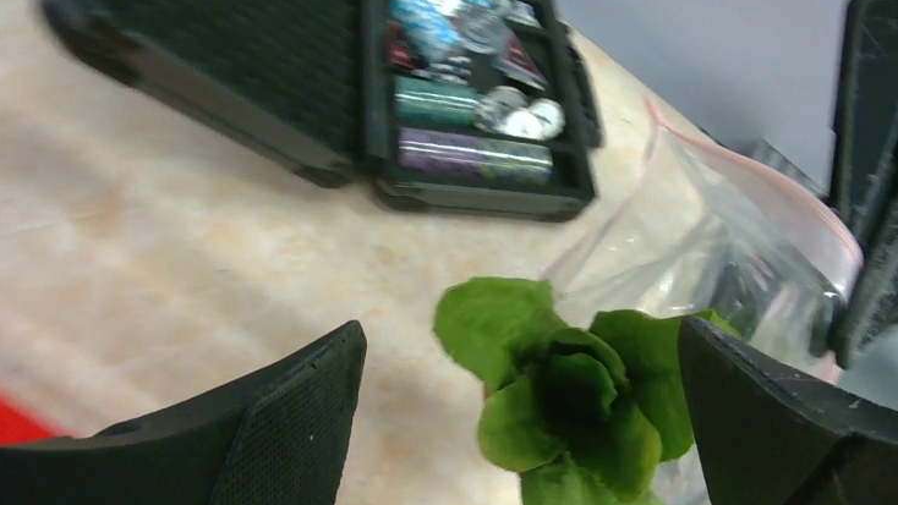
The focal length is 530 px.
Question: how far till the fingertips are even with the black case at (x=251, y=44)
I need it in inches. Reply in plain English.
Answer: Only counting the approach direction, the black case at (x=251, y=44) is forward of the fingertip plane by 10.9 in.

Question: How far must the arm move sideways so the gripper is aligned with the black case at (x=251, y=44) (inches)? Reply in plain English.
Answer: Seen from the wrist camera, the black case at (x=251, y=44) is offset from the fingertips by 7.7 in left.

